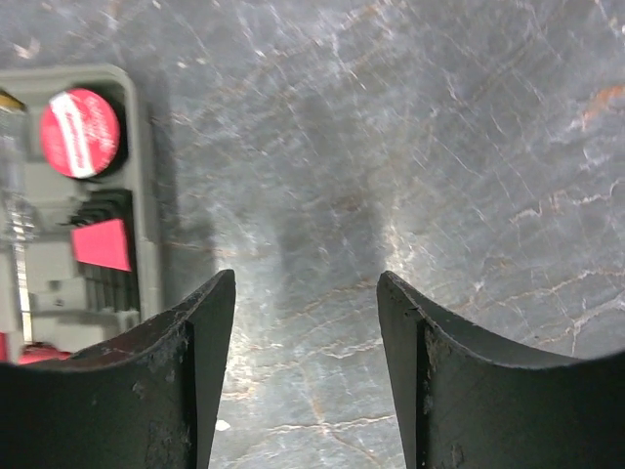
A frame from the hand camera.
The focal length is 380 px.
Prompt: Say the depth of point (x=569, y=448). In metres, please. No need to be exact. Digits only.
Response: 0.05

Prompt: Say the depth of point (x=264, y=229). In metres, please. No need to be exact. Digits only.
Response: 0.20

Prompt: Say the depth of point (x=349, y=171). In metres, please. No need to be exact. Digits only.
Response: 0.20

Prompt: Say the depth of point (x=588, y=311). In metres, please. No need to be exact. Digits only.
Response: 0.19

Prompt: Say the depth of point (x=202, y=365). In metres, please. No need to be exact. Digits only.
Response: 0.10

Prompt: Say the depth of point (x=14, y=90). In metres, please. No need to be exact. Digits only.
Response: 0.18

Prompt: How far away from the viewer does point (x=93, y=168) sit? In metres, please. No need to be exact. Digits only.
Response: 0.18

